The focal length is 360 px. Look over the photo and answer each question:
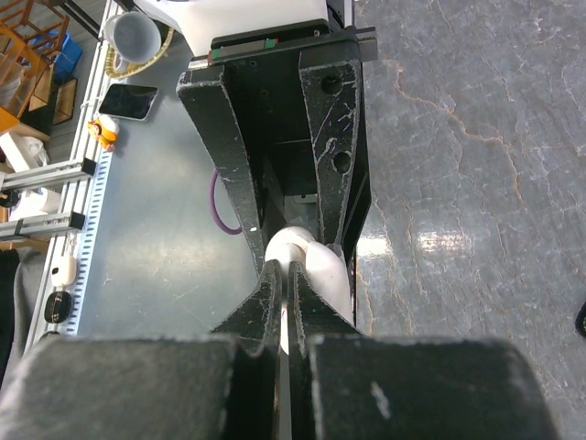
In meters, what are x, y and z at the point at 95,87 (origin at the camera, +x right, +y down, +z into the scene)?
(-0.420, -0.286, 0.762)

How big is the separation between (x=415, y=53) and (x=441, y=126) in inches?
4.71

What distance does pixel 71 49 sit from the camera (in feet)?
7.627

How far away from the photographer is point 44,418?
3.0 cm

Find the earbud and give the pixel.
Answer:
(285, 326)

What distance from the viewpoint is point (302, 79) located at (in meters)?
0.130

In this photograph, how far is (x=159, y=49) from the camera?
659 millimetres

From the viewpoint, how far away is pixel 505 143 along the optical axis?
407 mm

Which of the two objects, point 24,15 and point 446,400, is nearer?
point 446,400

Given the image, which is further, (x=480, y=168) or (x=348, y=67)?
(x=480, y=168)

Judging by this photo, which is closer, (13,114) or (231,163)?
(231,163)

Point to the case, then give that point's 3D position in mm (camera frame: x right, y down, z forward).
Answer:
(329, 273), at (15, 21, 140)

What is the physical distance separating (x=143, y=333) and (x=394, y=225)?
0.397 metres

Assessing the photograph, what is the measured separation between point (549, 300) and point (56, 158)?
2.514 m

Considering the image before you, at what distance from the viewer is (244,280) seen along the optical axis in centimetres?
49.1

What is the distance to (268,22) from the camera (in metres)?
0.140

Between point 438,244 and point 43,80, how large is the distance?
2602 millimetres

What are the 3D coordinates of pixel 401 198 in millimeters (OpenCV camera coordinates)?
(135, -27, 439)

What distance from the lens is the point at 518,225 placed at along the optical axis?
38.0 centimetres
